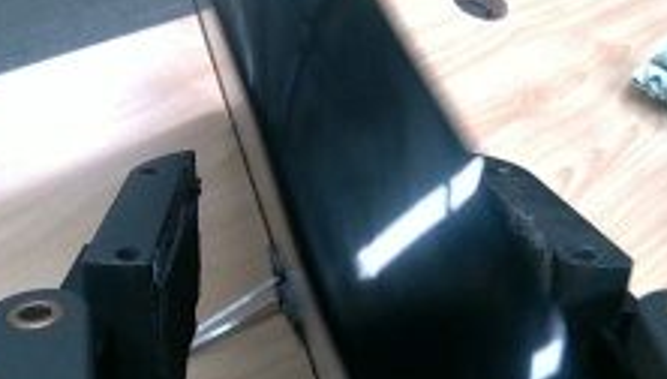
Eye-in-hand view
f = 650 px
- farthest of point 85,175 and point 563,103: point 563,103
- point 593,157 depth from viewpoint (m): 0.49
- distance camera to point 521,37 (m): 0.56
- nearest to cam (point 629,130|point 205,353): point 205,353
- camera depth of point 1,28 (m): 1.29
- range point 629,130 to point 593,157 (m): 0.05
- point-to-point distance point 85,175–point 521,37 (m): 0.37
